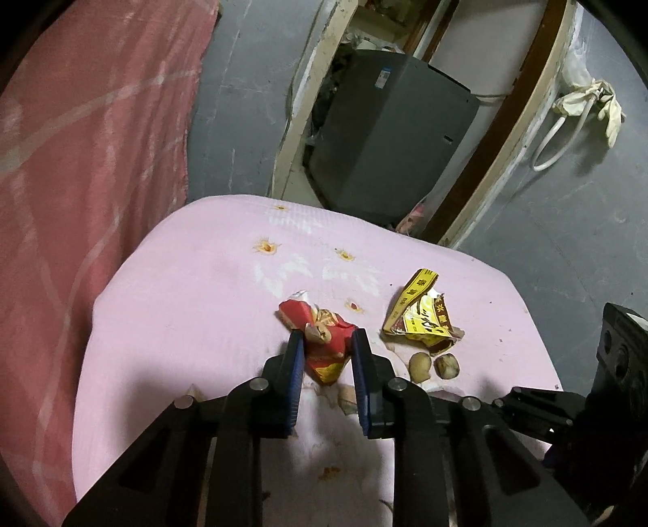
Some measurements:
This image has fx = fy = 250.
Q: In this photo, does pixel 140,211 lie less than 500 millimetres from the point the shot was taken from?
A: yes
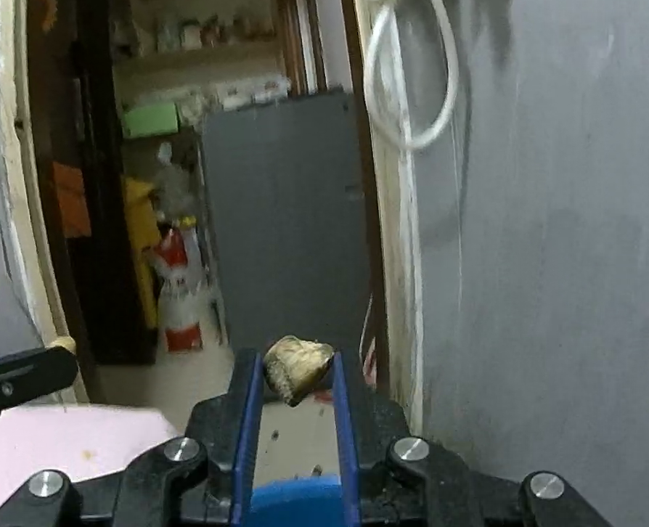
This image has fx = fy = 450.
Q: In this photo, does pixel 154,173 lie less than 2000 millimetres from the point the shot was taken from?
A: yes
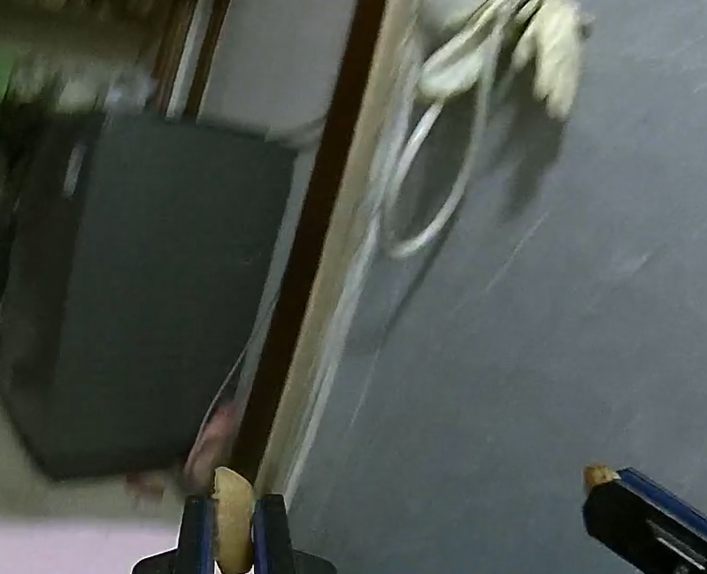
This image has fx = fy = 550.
Q: In this photo, does pixel 579,360 lie less than 1100 millimetres from the point the shot was taken from?
A: yes
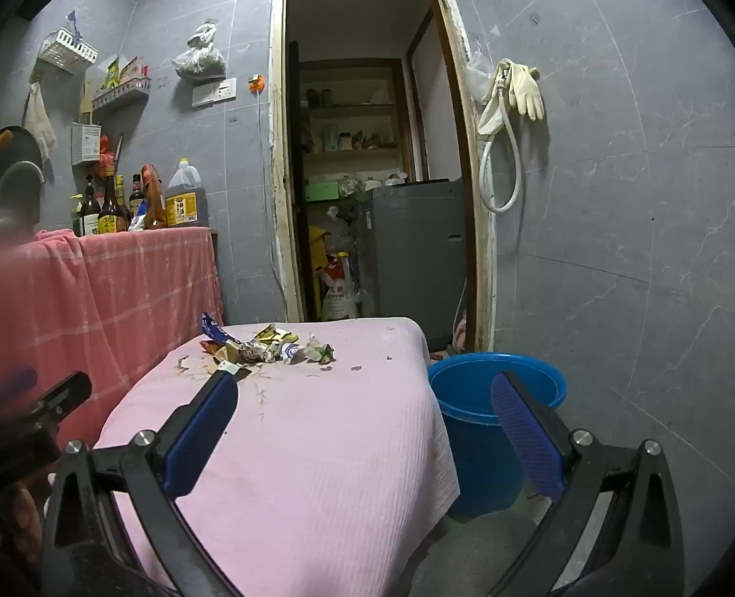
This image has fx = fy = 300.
Q: In this photo, does pixel 406,260 lie less than 3000 millimetres from the point the shot was taken from?
A: yes
